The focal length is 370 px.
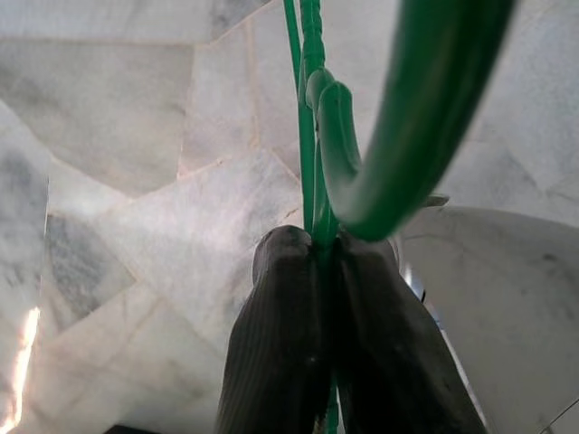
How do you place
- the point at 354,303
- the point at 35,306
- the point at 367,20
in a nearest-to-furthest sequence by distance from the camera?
the point at 354,303, the point at 367,20, the point at 35,306

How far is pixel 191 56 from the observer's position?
62.9cm

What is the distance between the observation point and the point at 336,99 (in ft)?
0.29

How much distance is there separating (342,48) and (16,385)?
953mm

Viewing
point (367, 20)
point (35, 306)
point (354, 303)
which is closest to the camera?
point (354, 303)

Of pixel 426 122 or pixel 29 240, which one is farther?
pixel 29 240

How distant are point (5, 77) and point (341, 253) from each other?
80.5 cm

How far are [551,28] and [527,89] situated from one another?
103 millimetres

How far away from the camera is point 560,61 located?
61.9 centimetres

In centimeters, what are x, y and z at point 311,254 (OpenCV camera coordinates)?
(0.4, 0.8, 8.0)

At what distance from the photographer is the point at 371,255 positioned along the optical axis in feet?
0.26

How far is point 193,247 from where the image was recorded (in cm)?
67.6

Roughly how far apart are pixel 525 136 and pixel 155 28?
66.9 cm

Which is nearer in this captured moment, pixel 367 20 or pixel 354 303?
pixel 354 303

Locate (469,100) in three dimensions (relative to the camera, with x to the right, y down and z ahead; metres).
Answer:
(0.033, -0.022, 0.068)

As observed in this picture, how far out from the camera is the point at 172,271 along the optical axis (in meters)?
0.68

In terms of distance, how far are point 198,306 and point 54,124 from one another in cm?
42.0

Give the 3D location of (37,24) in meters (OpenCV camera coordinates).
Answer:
(-0.442, -0.331, 0.630)

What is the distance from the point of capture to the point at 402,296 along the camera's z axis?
70mm

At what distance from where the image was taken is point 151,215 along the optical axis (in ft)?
2.19

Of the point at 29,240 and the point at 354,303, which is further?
the point at 29,240

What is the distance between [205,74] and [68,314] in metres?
0.53

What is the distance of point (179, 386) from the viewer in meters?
0.76
